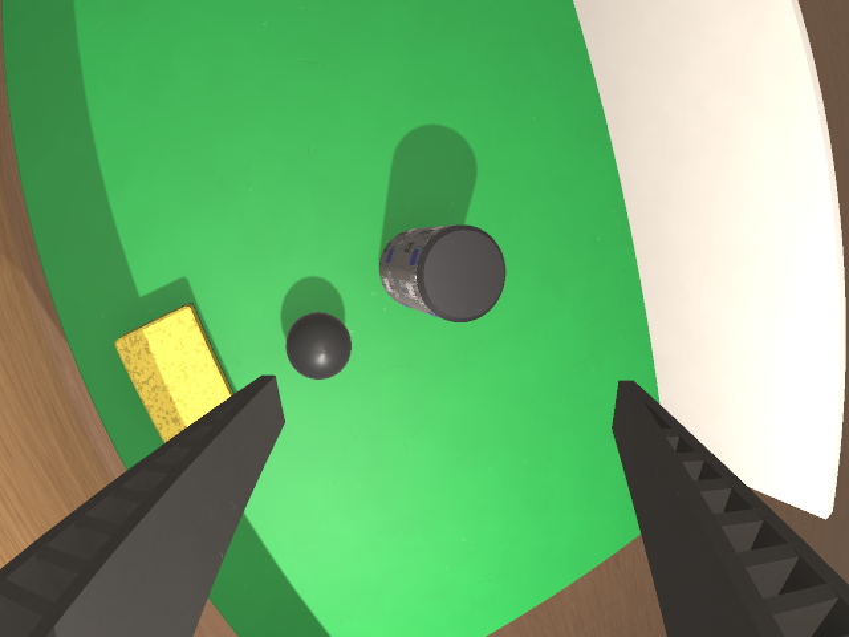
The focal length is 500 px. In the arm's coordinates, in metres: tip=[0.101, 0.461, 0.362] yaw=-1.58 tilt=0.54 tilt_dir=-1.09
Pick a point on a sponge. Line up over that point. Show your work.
Sponge: pixel (174, 369)
Going straight down, the gripper lands at: (290, 287)
Error right in the image ≈ -0.105 m
Error up in the image ≈ -0.058 m
Image right, in the arm's axes = (cos(yaw), sin(yaw)) = (cos(-1.58), sin(-1.58)) = (-0.009, -1.000)
Image up, in the arm's axes = (-sin(yaw), cos(yaw)) = (1.000, -0.009)
Move = error right × image right + error up × image up = -0.105 × (-0.009, -1.000) + (-0.058) × (1.000, -0.009) = (-0.057, 0.106) m
New position = tip + move = (0.101, 0.461) + (-0.057, 0.106) = (0.044, 0.567) m
Length of the move = √((-0.057)² + 0.106²) = 0.120 m
Lined up already (within 0.02 m)? 0.120 ≥ 0.02, so no
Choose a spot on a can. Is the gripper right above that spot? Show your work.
Can: pixel (445, 271)
Going straight down, the gripper lands at: (290, 287)
Error right in the image ≈ 0.101 m
Error up in the image ≈ 0.016 m
Image right, in the arm's axes = (cos(yaw), sin(yaw)) = (cos(-1.58), sin(-1.58)) = (-0.009, -1.000)
Image up, in the arm's axes = (-sin(yaw), cos(yaw)) = (1.000, -0.009)
Move = error right × image right + error up × image up = 0.101 × (-0.009, -1.000) + 0.016 × (1.000, -0.009) = (0.015, -0.101) m
New position = tip + move = (0.101, 0.461) + (0.015, -0.101) = (0.116, 0.360) m
Length of the move = √(0.015² + (-0.101)²) = 0.102 m
Lined up (within 0.02 m)? 0.102 ≥ 0.02, so no
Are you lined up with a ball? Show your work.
Ball: pixel (319, 345)
Going straight down, the gripper lands at: (290, 287)
Error right in the image ≈ 0.015 m
Error up in the image ≈ -0.043 m
Image right, in the arm's axes = (cos(yaw), sin(yaw)) = (cos(-1.58), sin(-1.58)) = (-0.009, -1.000)
Image up, in the arm's axes = (-sin(yaw), cos(yaw)) = (1.000, -0.009)
Move = error right × image right + error up × image up = 0.015 × (-0.009, -1.000) + (-0.043) × (1.000, -0.009) = (-0.043, -0.015) m
New position = tip + move = (0.101, 0.461) + (-0.043, -0.015) = (0.058, 0.446) m
Length of the move = √((-0.043)² + (-0.015)²) = 0.046 m
Lined up (within 0.02 m)? 0.046 ≥ 0.02, so no
